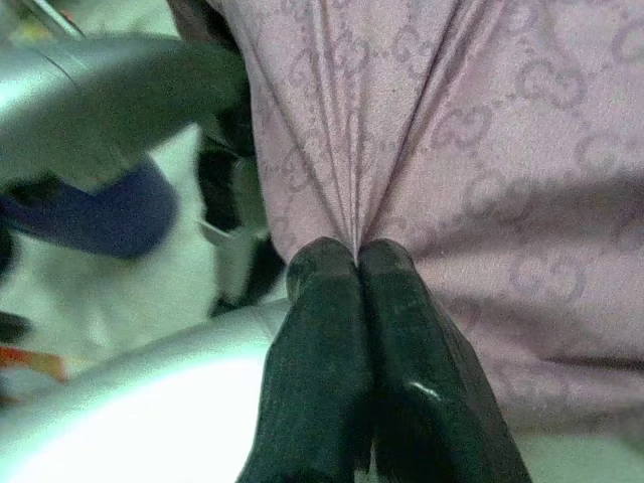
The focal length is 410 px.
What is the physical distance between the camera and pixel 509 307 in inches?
4.02

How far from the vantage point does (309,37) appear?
0.410ft

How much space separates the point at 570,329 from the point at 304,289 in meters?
0.074

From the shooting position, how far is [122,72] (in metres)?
0.292

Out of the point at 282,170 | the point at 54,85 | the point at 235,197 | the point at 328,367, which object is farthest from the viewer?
the point at 235,197

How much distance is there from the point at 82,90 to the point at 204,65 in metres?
0.109

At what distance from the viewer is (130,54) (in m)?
0.297

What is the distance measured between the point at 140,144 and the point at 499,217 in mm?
291

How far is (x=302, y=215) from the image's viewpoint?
0.117 m

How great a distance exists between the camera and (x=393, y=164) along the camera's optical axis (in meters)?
0.105

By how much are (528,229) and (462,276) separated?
0.022 metres

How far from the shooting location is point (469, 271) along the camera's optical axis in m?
0.105

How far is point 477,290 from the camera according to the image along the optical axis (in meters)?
0.103

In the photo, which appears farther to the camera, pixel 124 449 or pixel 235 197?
pixel 235 197

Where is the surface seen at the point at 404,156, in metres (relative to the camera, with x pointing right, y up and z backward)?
(0.022, 0.022, -0.109)

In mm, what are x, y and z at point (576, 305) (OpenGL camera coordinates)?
(64, -16, -102)

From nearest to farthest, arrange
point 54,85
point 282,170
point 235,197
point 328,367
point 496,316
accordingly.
point 328,367 → point 496,316 → point 282,170 → point 54,85 → point 235,197

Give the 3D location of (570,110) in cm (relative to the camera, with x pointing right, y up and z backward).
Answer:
(6.5, 3.4, -10.6)

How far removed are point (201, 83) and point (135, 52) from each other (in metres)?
0.062

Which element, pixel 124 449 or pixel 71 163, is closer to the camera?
pixel 124 449

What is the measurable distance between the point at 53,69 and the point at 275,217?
0.229 m

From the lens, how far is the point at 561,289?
103 millimetres
